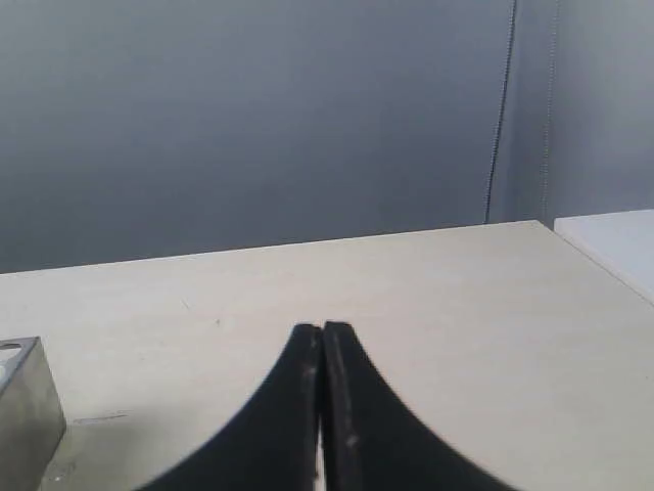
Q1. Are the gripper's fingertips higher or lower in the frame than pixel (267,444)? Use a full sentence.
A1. In the frame, the gripper's fingertips appear higher than pixel (267,444).

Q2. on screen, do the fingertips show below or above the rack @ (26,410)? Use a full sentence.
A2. The fingertips appear above the rack @ (26,410) in the image.

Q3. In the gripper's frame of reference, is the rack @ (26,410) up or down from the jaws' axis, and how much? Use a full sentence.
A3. On the wrist cam picture, the rack @ (26,410) is away from where the fingers aim, vertically, by 168 mm down.

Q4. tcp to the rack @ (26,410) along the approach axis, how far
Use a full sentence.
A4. Depth-wise, along the approach, the rack @ (26,410) lies in front of the fingers by 181 mm.

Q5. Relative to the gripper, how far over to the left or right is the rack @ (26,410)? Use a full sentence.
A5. The off-center distance of the rack @ (26,410) from the gripper centerline is 201 mm to the left.

